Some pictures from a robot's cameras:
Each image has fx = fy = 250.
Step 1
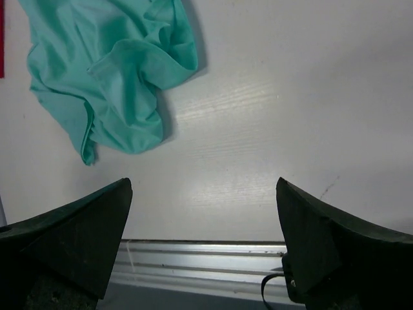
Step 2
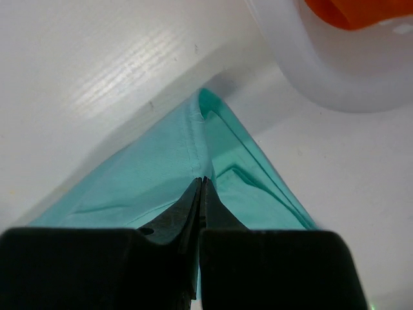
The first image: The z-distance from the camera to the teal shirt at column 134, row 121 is 39.5 cm.
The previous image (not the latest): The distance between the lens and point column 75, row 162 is 54.3 cm.
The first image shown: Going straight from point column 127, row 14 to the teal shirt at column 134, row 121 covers 16.6 cm.
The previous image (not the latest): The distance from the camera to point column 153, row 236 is 46.8 cm.
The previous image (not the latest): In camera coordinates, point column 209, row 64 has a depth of 36.9 cm.
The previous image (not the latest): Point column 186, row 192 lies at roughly 41.9 cm from the camera.
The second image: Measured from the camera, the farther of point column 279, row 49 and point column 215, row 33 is point column 215, row 33.
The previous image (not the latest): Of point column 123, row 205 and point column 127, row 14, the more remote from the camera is point column 127, row 14.
